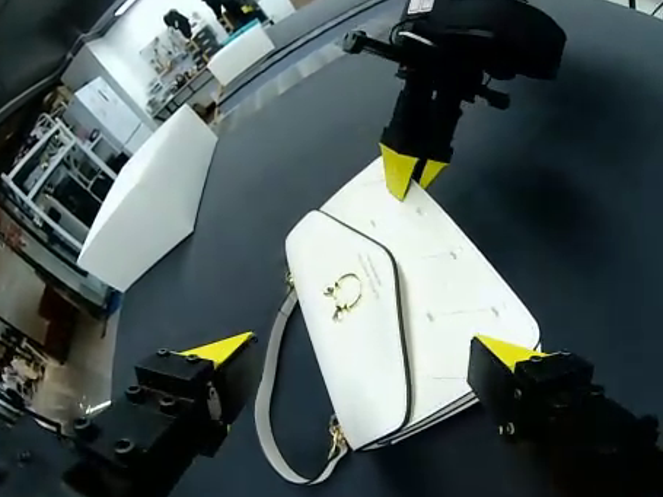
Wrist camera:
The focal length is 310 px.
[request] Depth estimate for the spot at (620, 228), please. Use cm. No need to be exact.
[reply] 17 cm.
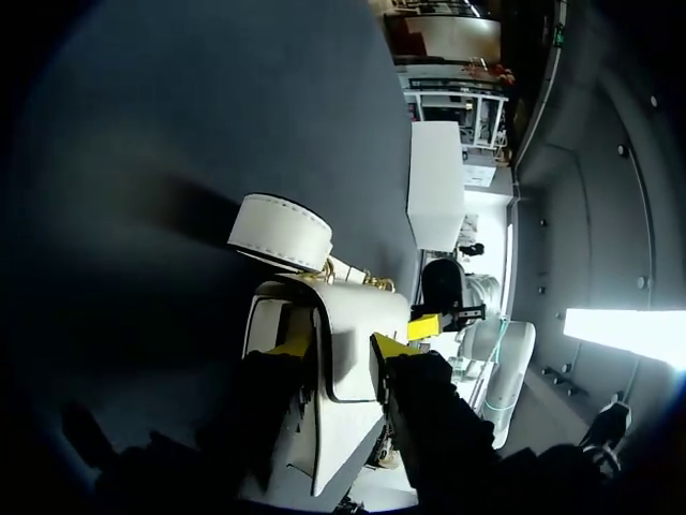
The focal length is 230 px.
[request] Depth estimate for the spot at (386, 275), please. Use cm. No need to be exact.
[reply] 41 cm.
